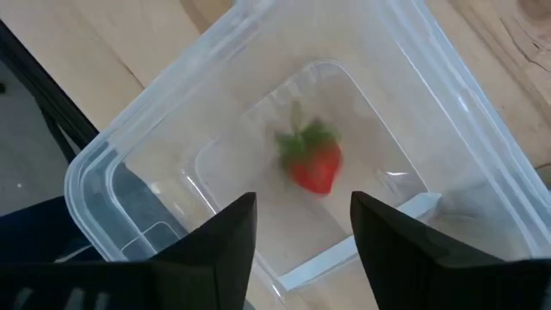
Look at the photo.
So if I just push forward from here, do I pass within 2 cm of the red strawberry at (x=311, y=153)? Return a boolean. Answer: true
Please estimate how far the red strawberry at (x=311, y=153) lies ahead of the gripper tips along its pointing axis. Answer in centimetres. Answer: about 7 cm
